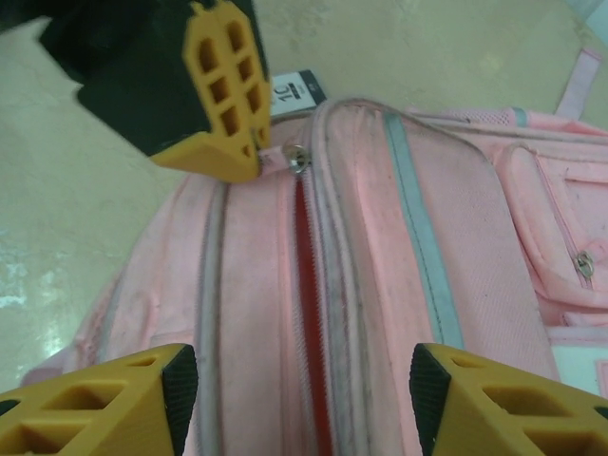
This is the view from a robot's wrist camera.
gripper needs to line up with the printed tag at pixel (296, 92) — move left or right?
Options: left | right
left
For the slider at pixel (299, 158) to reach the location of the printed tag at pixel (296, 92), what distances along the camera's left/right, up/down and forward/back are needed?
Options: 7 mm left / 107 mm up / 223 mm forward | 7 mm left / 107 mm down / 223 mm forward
7 mm left / 107 mm up / 223 mm forward
